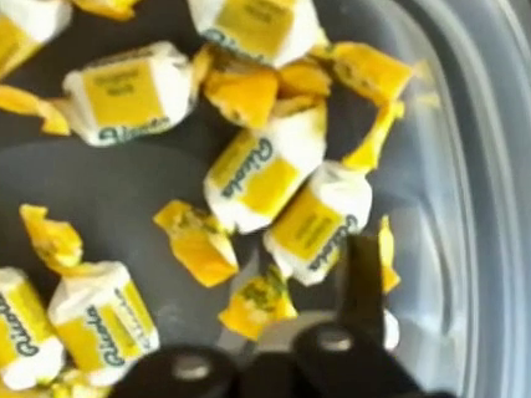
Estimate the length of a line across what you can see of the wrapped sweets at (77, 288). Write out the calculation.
True size ≈ 1.6 cm
Edges: (49, 303), (123, 267)
Apparent size = √((123 − 49)² + (303 − 267)²) = 82 px
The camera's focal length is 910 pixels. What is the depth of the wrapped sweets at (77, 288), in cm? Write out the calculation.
Depth = focal length × true size ÷ apparent size = 910 × 1.6 ÷ 82 = 17.8 cm
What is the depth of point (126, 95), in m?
0.168
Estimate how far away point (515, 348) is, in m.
0.150
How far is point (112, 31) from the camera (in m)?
0.175
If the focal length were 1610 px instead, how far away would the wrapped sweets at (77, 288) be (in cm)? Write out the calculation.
Depth = focal length × true size ÷ apparent size = 1610 × 1.6 ÷ 82 = 31.4 cm
